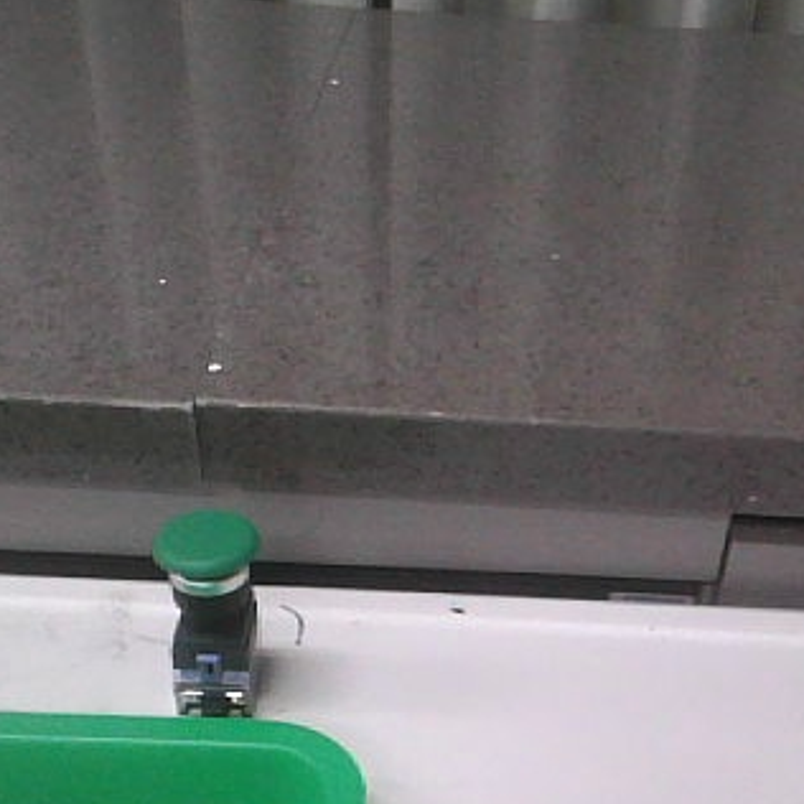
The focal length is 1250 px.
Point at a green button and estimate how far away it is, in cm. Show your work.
Position in the image: (204, 545)
Edge pixels: (153, 545), (258, 545)
Apparent size = 258 - 153 = 105 px
Real size ≈ 3.7 cm
Distance from the camera = focal length * real size / apparent size = 1250 * 3.7 / 105 = 44.0 cm
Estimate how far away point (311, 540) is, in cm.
55.6
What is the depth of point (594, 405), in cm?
51.3
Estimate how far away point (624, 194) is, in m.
0.704
